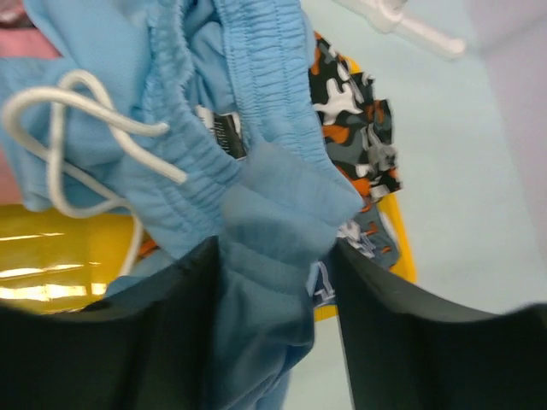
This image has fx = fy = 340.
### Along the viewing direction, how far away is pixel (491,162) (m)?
0.582 m.

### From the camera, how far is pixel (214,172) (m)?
0.170 m.

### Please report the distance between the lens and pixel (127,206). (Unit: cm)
23.0 cm.

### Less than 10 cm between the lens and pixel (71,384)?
Yes.

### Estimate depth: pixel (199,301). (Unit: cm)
11.3 cm.

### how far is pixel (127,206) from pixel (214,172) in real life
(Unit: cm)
9.5 cm.

